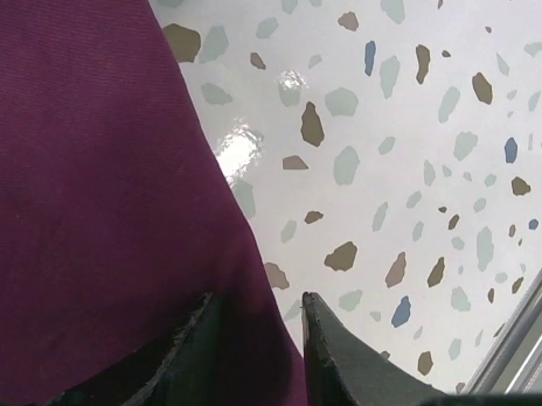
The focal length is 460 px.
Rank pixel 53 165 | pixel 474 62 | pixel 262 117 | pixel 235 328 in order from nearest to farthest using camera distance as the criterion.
1. pixel 53 165
2. pixel 235 328
3. pixel 262 117
4. pixel 474 62

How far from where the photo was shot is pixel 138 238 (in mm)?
131

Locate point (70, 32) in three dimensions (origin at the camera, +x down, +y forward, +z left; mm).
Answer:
(-44, 119, 51)

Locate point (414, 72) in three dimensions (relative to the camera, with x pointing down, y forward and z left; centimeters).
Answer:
(-6.8, 23.6, -7.4)

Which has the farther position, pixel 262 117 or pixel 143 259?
pixel 262 117

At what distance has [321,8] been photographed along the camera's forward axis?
0.688ft

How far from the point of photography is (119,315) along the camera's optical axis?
13.4 cm

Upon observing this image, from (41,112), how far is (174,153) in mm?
35

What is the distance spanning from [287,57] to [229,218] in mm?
98

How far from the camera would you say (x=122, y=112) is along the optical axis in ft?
0.411

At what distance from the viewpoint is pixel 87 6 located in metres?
0.120

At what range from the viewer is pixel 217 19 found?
7.52 inches

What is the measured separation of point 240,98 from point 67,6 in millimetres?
90

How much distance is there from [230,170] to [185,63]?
0.048 meters

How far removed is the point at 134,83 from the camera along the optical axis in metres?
0.126

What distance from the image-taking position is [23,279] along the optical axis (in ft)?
0.412

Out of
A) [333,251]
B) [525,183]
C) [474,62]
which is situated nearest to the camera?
[333,251]

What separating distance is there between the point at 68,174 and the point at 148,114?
1.06 inches

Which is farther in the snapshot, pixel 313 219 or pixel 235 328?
pixel 313 219

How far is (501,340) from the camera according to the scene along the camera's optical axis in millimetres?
302

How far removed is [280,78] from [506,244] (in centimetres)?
18.7

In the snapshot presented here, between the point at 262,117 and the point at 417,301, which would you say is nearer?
the point at 262,117

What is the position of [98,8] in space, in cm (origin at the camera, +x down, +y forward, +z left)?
(-5.1, 12.2, 4.5)
